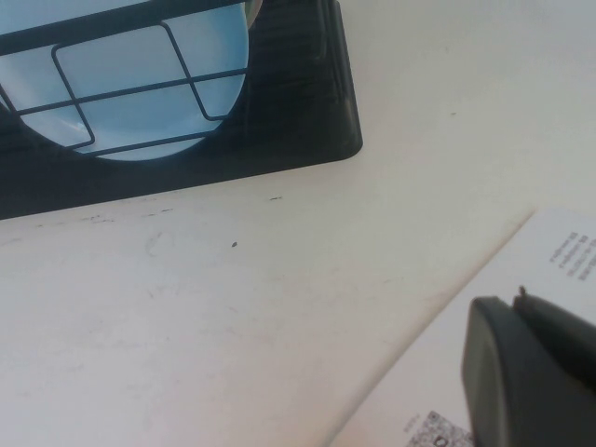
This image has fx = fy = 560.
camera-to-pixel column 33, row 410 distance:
29.8 cm
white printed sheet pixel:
column 484, row 280
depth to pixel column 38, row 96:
41.3 cm
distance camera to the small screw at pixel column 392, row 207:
No small screw in this image
